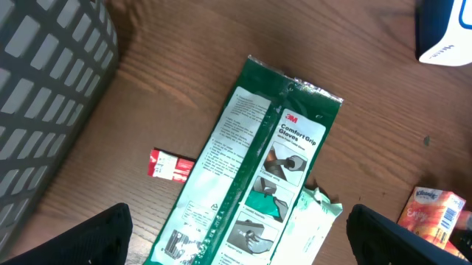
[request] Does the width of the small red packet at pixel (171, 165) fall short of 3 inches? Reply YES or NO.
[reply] YES
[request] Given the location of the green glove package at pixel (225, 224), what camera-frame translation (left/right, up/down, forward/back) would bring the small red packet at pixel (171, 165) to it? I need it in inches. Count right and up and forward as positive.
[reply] 2.7, -2.7, -0.8
